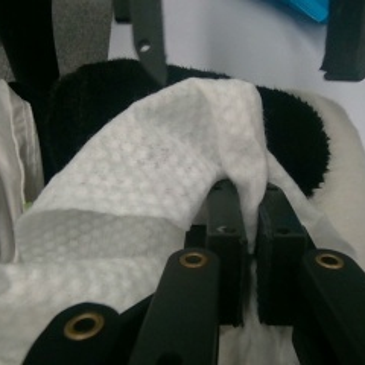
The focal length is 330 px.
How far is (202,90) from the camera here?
100mm

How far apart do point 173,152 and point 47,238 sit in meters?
0.047

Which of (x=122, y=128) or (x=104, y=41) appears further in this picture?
(x=104, y=41)

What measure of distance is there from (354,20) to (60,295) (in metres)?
0.124

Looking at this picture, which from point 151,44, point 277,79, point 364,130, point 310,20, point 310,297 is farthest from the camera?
point 310,20

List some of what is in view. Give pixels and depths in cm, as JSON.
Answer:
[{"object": "dimpled white wipe", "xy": [137, 219], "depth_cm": 10.3}]

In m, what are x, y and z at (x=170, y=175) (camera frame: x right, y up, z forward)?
(-0.003, 0.002, 0.104)

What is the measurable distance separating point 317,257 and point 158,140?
0.059 metres

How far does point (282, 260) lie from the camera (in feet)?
0.239

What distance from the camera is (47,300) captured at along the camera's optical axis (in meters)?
0.097

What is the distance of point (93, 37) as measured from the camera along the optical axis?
4.078ft

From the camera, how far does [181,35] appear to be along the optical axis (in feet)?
1.008

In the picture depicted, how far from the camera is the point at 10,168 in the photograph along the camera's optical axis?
0.971 ft

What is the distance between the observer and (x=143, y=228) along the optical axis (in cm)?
10.5

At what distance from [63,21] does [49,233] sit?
4.527ft

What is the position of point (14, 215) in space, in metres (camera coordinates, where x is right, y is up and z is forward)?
(-0.138, -0.027, 0.284)

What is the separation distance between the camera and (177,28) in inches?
12.27

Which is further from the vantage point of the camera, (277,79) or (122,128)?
(277,79)
